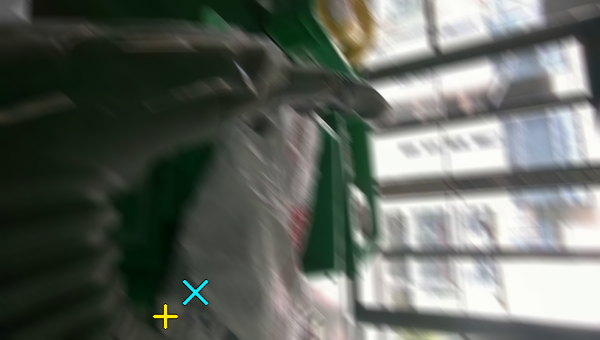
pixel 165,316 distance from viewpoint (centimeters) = 18
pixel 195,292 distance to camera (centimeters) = 18
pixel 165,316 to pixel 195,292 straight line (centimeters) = 2
